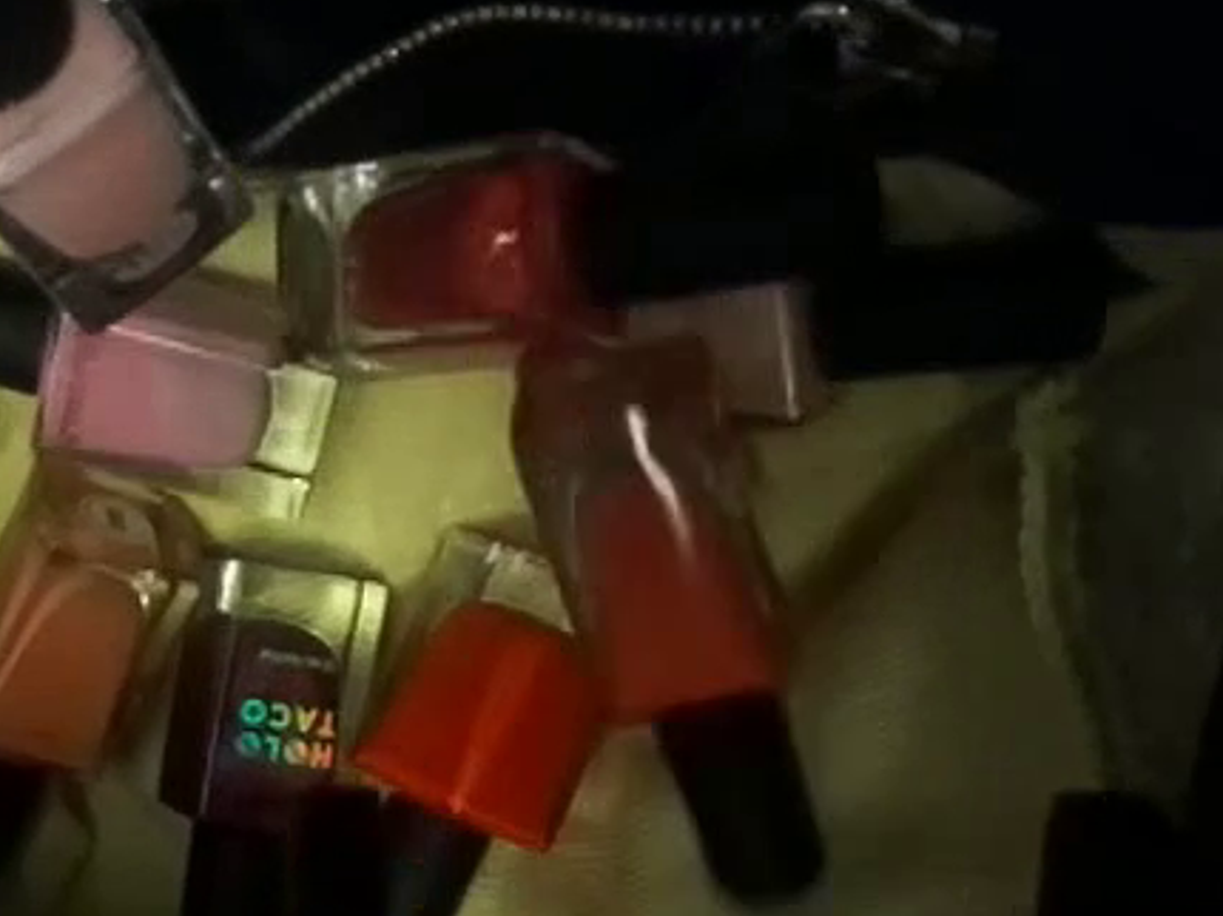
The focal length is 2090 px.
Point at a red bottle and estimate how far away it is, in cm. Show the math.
Location: (629, 456)
Endpoints: (594, 342), (765, 899)
Size in the image = √((765 − 594)² + (899 − 342)²) = 583 px
True size ≈ 8.3 cm
Depth = focal length × true size ÷ size in the image = 2090 × 8.3 ÷ 583 = 29.8 cm
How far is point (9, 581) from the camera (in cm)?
33.4
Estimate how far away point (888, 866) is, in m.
0.29
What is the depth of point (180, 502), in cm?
33.7
